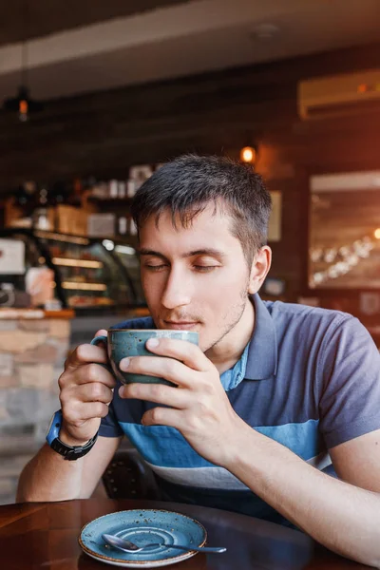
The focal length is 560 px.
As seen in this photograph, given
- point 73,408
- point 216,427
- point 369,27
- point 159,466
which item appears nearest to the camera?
point 216,427

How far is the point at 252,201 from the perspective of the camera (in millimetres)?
1302

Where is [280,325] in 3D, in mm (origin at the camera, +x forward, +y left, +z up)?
(1403, -226, -100)

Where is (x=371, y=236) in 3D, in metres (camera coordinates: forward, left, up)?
(5.53, -1.78, 0.48)

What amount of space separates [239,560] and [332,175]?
5.19 meters

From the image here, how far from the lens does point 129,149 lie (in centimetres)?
668

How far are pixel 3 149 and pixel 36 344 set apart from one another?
427 centimetres

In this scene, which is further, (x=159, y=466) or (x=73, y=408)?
(x=159, y=466)

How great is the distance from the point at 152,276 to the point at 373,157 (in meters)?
4.80

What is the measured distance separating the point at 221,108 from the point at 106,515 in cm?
572

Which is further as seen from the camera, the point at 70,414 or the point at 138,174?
the point at 138,174

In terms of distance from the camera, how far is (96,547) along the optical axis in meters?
0.86

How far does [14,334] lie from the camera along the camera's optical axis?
161 inches

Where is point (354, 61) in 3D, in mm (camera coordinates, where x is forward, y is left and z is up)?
(5547, -1620, 2198)

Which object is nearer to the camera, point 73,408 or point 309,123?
point 73,408

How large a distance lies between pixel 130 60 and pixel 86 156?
139cm

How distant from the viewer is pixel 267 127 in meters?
5.92

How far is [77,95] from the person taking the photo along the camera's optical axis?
277 inches

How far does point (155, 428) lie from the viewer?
4.38ft

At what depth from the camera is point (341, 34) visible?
527 centimetres

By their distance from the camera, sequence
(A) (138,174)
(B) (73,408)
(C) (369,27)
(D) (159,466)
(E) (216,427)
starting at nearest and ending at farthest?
(E) (216,427) → (B) (73,408) → (D) (159,466) → (C) (369,27) → (A) (138,174)

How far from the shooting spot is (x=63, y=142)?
7.11 m

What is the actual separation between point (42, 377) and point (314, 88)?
11.6ft
